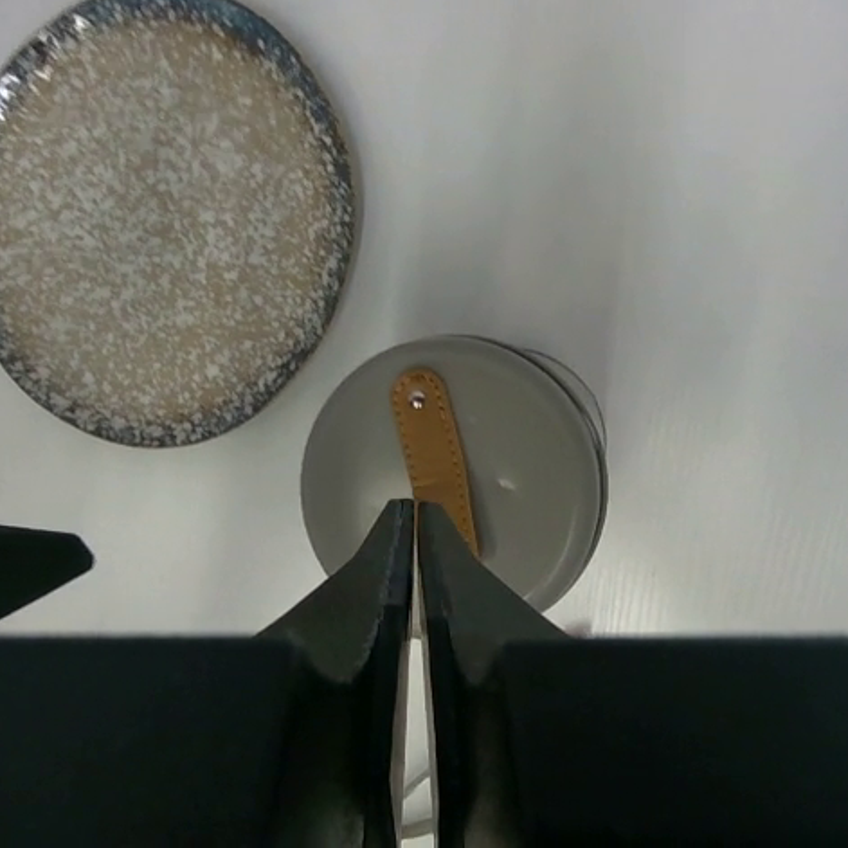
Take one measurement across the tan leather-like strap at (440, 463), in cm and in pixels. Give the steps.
Actual size ≈ 1.9 cm
Edge pixels: (407, 471), (463, 458)
Apparent size = √((463 - 407)² + (471 - 458)²) = 57 px
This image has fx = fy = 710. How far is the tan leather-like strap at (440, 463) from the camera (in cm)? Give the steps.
Depth = focal length × actual size / apparent size = 710 × 1.9 / 57 = 23.7 cm
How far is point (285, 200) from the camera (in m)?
0.41
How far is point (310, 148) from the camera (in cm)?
39.7
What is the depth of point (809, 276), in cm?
34.6
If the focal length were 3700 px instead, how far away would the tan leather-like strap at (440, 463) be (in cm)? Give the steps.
Depth = focal length × actual size / apparent size = 3700 × 1.9 / 57 = 123.3 cm
